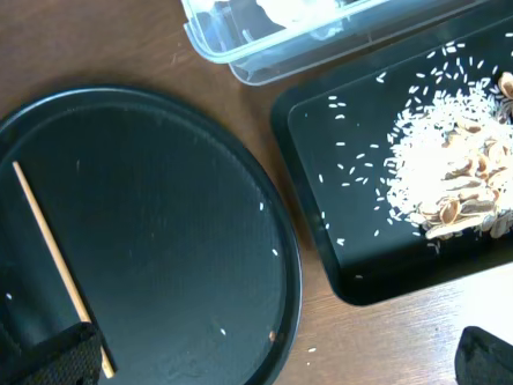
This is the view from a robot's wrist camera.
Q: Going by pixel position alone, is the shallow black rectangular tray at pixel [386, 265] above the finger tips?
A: Yes.
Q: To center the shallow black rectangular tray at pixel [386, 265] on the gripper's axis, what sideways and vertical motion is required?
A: Right 3.8 inches and down 4.6 inches.
